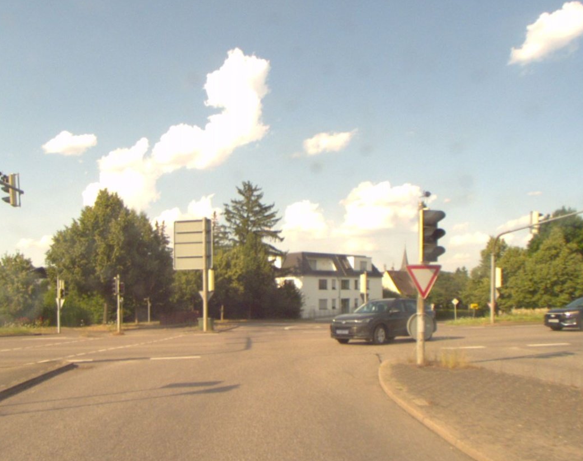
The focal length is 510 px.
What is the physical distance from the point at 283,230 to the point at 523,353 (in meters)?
51.8

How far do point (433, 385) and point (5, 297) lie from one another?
35.6 meters

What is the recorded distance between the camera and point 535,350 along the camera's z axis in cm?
1710

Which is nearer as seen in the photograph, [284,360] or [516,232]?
[284,360]

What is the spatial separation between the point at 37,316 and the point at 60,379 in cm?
2915

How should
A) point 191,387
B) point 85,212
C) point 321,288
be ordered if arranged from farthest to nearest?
point 321,288 → point 85,212 → point 191,387

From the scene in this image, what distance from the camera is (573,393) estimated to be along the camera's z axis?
938 centimetres

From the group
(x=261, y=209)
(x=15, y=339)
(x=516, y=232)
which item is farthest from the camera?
(x=261, y=209)

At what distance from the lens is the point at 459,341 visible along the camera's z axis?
68.3ft

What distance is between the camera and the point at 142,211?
4047 centimetres

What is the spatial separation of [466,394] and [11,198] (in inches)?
632

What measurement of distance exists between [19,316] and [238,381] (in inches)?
1232

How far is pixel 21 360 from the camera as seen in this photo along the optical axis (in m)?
14.0

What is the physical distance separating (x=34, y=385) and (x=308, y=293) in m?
66.0

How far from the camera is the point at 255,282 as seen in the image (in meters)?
57.5

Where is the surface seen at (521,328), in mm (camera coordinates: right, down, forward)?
(12177, 5503, 29919)

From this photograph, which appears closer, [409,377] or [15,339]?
[409,377]

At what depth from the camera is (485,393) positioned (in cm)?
855

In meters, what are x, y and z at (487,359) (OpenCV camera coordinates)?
(5.13, 3.53, 14.47)

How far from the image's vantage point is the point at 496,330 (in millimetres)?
28621

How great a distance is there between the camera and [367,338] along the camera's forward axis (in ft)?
59.5

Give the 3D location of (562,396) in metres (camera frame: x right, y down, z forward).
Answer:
(4.07, 2.59, 8.37)
